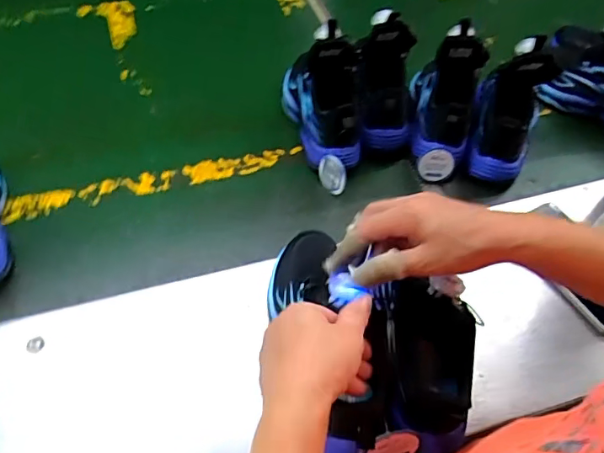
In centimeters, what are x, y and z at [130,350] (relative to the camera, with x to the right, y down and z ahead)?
(-17.2, 12.5, 51.0)

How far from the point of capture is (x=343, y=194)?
26.05 inches

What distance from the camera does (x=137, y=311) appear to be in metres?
0.53

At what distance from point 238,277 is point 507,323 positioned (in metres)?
0.29

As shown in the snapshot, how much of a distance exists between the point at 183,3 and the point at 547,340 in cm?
79.2

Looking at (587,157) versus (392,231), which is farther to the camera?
(587,157)

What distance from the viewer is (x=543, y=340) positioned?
0.53m

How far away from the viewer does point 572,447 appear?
0.22 m

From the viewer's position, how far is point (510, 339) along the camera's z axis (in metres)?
0.53

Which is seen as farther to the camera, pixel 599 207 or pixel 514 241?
pixel 599 207

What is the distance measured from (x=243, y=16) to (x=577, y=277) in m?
0.77

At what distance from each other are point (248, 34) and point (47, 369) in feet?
2.38

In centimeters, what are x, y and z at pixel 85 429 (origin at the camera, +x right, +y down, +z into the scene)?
(-19.6, 18.4, 45.5)

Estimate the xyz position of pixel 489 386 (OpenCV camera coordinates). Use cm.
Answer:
(18.0, 15.4, 49.1)

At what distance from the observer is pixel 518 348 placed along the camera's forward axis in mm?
521

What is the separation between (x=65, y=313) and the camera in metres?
0.52

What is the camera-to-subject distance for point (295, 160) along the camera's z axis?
2.250ft

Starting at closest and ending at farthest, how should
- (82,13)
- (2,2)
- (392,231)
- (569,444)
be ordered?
(569,444)
(392,231)
(82,13)
(2,2)

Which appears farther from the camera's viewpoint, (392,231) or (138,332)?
(138,332)

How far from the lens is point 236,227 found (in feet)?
2.13

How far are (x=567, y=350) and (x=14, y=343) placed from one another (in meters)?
0.55

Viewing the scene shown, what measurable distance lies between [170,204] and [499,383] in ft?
1.39

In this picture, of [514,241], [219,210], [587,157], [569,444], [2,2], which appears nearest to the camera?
[569,444]
